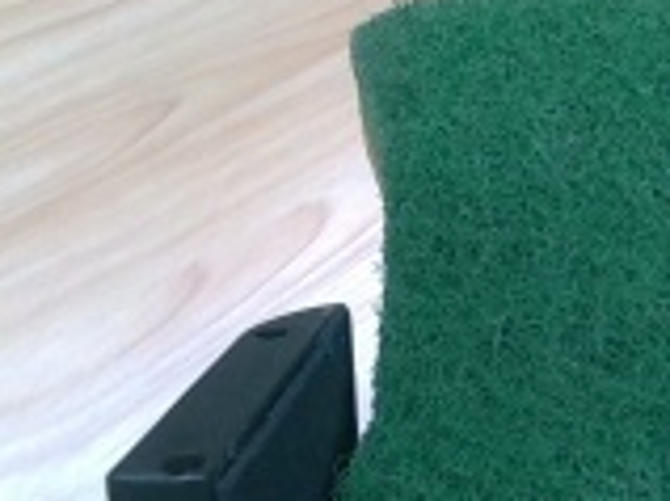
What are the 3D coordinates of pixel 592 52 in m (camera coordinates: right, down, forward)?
(0.025, -0.019, 0.086)

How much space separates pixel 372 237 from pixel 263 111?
6.2cm

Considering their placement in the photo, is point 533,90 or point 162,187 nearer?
point 533,90

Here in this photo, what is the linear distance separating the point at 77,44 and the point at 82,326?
10.8 cm

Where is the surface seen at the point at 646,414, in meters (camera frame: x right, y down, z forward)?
(0.025, 0.013, 0.071)

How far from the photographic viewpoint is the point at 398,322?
0.263 feet

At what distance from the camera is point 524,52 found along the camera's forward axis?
0.088 metres

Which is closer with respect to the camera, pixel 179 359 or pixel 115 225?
pixel 179 359

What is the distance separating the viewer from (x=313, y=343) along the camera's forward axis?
0.297ft

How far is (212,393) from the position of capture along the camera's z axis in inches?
3.23

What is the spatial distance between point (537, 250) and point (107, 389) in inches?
8.83

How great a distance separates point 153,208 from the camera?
312 millimetres

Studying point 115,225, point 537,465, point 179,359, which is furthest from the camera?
point 115,225

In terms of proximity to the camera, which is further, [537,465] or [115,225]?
[115,225]

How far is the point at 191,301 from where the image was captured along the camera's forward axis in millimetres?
295

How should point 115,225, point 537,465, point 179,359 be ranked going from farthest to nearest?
point 115,225
point 179,359
point 537,465

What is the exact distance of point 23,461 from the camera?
27.6 cm

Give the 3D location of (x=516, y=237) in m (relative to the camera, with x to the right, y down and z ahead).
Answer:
(0.016, -0.001, 0.080)

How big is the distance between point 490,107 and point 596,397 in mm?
29

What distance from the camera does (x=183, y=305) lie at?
11.60 inches

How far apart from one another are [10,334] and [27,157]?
0.062 metres

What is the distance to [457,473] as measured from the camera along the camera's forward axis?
7.2cm
